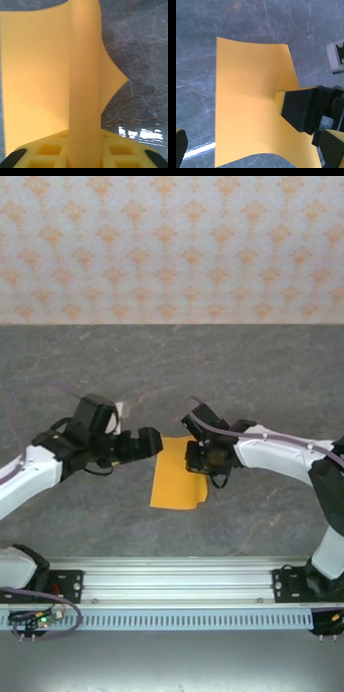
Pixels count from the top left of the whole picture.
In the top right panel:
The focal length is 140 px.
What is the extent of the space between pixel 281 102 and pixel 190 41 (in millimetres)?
149

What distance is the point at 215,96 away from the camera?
19.4cm

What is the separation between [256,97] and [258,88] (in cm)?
1.7

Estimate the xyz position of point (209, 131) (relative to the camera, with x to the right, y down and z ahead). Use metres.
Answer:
(-0.072, 0.067, 0.189)

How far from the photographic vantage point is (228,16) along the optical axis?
204 millimetres

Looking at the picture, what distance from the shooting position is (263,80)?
0.246m

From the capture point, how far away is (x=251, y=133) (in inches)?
9.20

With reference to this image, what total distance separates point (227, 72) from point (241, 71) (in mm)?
25

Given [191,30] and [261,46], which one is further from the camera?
[261,46]

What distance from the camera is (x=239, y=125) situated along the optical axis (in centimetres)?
21.9

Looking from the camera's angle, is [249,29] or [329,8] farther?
[329,8]

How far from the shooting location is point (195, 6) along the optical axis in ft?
0.572

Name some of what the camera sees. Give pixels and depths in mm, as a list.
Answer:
- sheet (249, 105): 228 mm

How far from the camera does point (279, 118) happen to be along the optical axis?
0.868ft

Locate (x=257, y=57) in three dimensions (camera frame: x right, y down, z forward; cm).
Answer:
(-0.5, -4.5, 23.7)

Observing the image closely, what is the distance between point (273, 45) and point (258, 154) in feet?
0.671

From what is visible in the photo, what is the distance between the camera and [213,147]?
19.3cm

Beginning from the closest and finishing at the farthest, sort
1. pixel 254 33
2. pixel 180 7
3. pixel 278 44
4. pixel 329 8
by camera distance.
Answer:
pixel 180 7 → pixel 254 33 → pixel 278 44 → pixel 329 8
